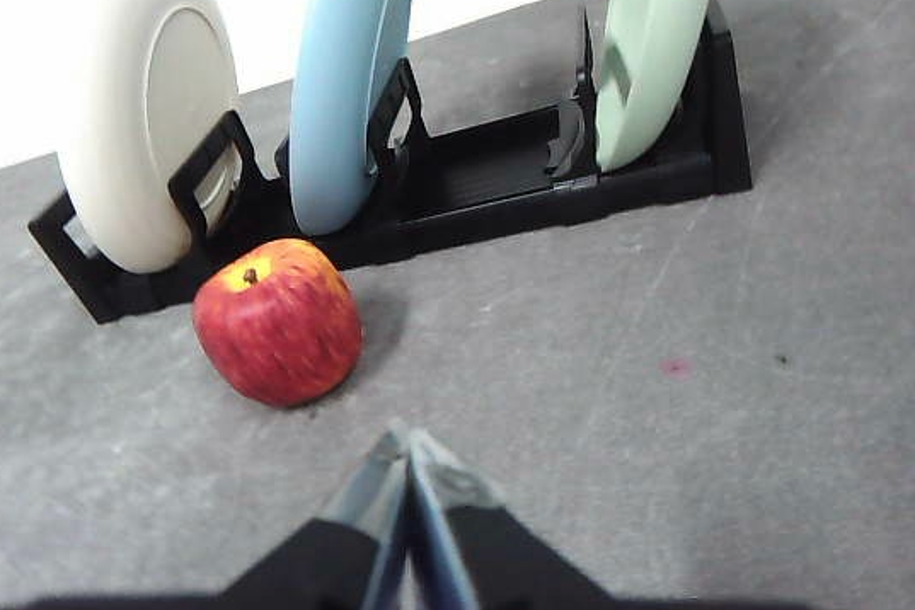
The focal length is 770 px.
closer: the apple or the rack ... apple
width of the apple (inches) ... 2.7
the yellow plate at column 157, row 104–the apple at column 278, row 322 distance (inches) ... 6.7
